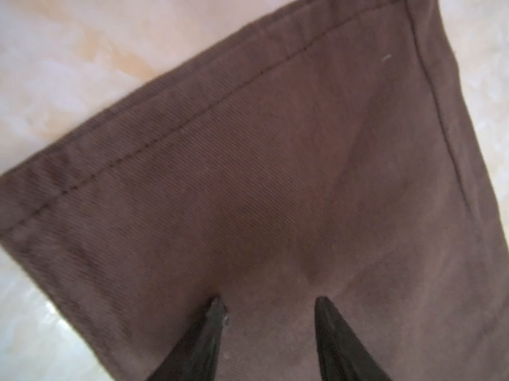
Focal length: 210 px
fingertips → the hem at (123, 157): 83 millimetres
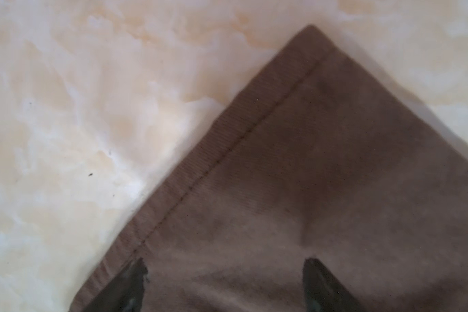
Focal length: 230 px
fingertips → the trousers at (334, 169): 63 millimetres
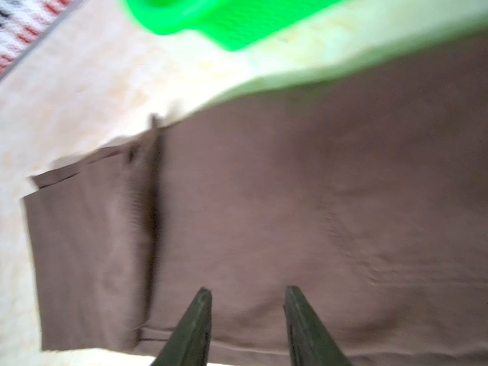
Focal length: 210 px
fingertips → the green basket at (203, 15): 166 millimetres
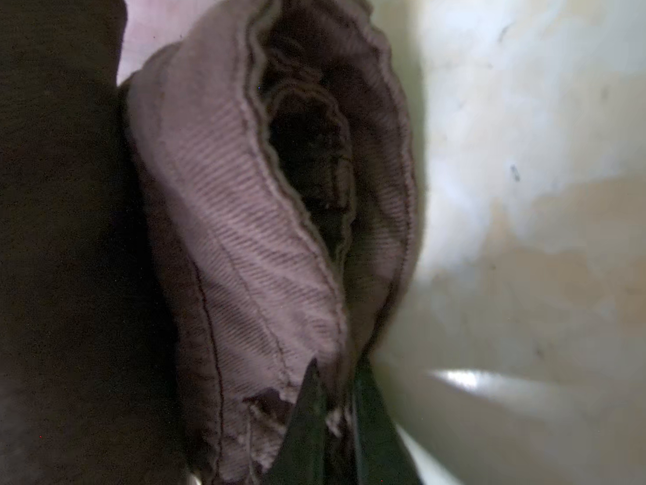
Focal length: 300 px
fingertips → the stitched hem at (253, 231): 58 millimetres
